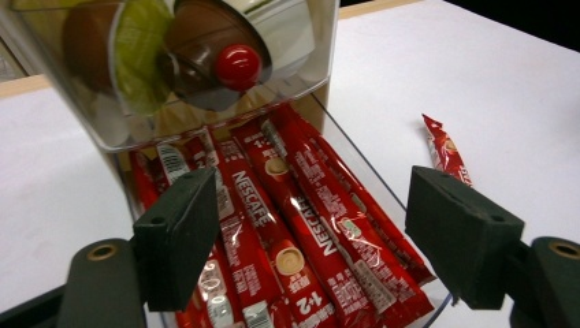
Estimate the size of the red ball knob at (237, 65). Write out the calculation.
Real span ≈ 1.6 cm
Edge pixels: (233, 90), (242, 45)
Span in pixels = √((242 − 233)² + (90 − 45)²) = 46 px
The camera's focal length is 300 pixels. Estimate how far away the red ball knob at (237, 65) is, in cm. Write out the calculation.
Depth = focal length × real span / span in pixels = 300 × 1.6 / 46 = 10.4 cm
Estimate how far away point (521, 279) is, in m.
0.063
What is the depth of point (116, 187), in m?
0.249
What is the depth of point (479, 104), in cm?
32.5
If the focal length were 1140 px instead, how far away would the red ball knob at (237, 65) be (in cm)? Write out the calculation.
Depth = focal length × real span / span in pixels = 1140 × 1.6 / 46 = 39.7 cm
